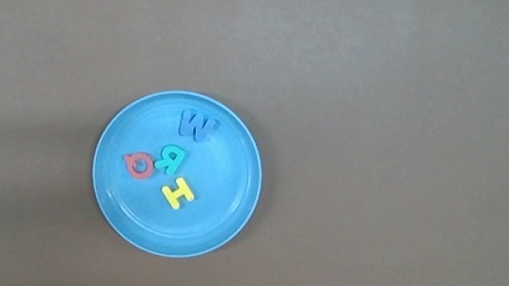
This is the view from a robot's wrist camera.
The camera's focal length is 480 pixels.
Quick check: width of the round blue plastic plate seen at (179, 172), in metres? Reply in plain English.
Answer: Edge to edge, the round blue plastic plate seen at (179, 172) spans 0.198 metres.
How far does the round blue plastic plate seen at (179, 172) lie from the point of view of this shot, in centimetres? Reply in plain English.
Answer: In this image, the depth of the round blue plastic plate seen at (179, 172) is roughly 58.2 centimetres.
